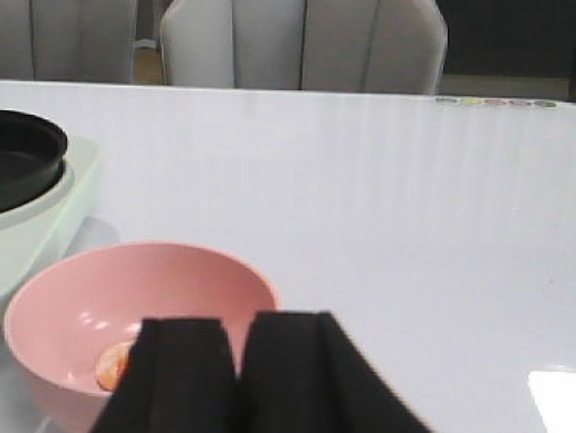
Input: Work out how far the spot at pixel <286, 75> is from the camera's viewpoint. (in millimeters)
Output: 1354mm
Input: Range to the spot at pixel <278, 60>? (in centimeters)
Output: 134.3cm
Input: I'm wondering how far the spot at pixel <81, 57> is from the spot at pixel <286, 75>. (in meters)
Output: 0.623m
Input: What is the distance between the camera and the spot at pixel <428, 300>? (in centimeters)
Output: 50.4cm
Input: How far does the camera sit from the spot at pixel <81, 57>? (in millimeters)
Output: 1727mm
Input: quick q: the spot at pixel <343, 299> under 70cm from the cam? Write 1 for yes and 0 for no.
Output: 1
